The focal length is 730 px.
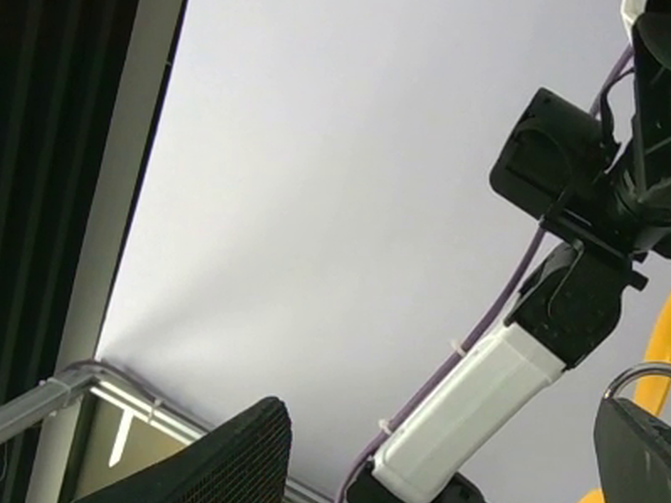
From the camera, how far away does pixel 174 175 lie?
3.263 feet

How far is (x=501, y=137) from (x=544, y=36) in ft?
0.369

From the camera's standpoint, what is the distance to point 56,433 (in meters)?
3.371

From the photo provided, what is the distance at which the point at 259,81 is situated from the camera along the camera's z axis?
90.7 centimetres

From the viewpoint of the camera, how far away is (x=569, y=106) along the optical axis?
0.442 metres

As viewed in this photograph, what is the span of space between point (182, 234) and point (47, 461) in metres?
2.842

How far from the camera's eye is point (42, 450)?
3431mm

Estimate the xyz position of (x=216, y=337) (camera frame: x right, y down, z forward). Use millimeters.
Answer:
(-160, 120, 1032)

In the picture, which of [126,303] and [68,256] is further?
[68,256]

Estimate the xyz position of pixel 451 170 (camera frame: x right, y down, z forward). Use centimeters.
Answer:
(13.4, -9.2, 83.1)

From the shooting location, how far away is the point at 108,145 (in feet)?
9.330

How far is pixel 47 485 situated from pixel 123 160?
5.403 feet

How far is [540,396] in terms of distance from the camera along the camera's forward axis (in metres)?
0.845

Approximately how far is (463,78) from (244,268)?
37.9 centimetres

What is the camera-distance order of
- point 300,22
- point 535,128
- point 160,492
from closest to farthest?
point 160,492
point 535,128
point 300,22

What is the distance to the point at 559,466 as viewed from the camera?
33.66 inches

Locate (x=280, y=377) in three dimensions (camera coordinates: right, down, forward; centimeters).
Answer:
(-7.3, 17.2, 100.2)

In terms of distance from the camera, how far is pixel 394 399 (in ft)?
3.071

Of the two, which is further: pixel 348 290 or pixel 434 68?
pixel 348 290

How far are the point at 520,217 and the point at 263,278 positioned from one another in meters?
0.352

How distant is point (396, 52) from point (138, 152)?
211.5 cm

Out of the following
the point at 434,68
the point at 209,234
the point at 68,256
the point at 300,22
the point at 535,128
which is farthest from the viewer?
the point at 68,256

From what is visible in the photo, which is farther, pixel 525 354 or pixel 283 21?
pixel 283 21
